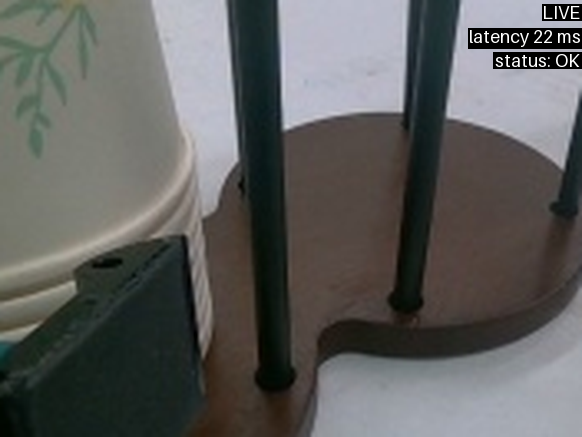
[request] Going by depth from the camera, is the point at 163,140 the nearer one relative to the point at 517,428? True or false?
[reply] true
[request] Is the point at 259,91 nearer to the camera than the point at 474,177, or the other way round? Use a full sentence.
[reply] Comparing how far the point at 474,177 and the point at 259,91 are from the camera, the nearer is the point at 259,91.
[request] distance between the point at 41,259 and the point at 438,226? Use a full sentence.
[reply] The distance of the point at 41,259 from the point at 438,226 is about 0.112 m.
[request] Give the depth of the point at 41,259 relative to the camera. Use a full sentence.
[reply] As far as I can tell, the point at 41,259 is 0.115 m from the camera.
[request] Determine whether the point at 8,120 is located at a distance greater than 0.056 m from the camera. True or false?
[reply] true
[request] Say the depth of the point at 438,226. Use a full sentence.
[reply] Relative to the camera, the point at 438,226 sits at a depth of 0.197 m.
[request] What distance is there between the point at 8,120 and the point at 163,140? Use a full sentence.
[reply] The 3D distance between the point at 8,120 and the point at 163,140 comes to 0.027 m.
